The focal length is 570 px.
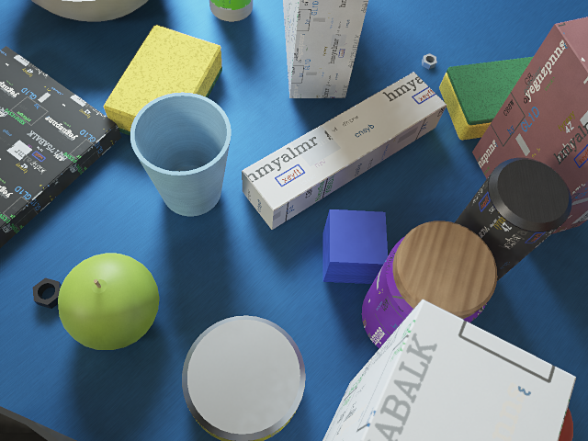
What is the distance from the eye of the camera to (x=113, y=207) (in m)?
0.47

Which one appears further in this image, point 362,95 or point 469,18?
point 469,18

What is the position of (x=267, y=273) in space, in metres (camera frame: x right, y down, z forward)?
(-0.021, 0.043, 0.459)

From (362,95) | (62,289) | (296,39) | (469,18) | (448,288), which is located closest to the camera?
(448,288)

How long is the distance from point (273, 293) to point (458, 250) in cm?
15.9

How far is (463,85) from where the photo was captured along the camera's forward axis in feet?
1.71

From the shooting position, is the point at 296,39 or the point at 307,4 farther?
the point at 296,39

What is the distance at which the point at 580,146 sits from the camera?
0.39 m

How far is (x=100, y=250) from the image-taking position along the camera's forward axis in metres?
0.46

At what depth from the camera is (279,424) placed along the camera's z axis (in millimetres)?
378

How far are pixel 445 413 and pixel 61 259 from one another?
1.107 feet

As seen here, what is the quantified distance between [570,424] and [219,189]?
30.3 cm

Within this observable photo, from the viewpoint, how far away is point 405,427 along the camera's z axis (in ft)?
0.73

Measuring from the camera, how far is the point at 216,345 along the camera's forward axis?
0.40 m

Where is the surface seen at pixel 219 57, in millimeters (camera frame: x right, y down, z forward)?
(-69, -150, 522)

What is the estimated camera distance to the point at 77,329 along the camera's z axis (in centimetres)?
38.0

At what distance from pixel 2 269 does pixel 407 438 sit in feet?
1.17
